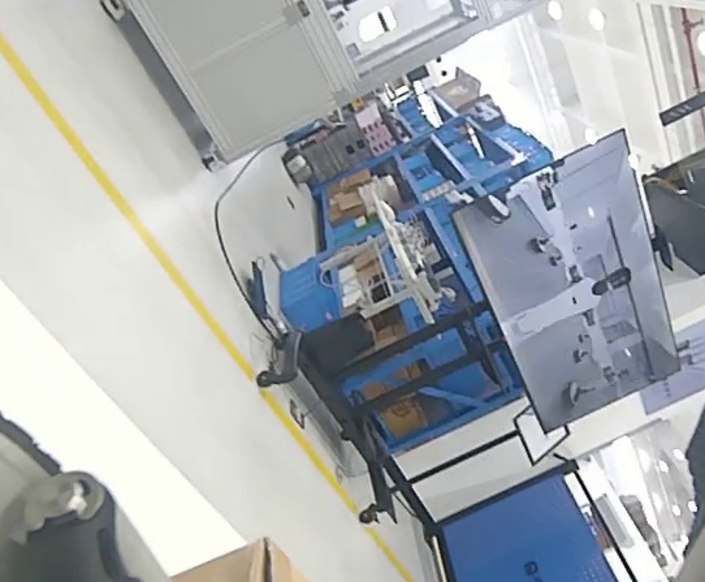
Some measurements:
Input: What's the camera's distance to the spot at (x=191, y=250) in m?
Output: 2.74 meters
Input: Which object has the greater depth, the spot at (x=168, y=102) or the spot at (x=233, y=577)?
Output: the spot at (x=168, y=102)
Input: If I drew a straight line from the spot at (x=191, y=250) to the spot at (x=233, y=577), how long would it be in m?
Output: 2.51 meters
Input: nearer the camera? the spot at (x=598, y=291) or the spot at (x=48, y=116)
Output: the spot at (x=48, y=116)
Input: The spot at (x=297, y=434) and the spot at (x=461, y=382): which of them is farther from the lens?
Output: the spot at (x=461, y=382)
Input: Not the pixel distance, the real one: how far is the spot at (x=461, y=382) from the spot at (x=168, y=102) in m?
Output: 2.22 meters
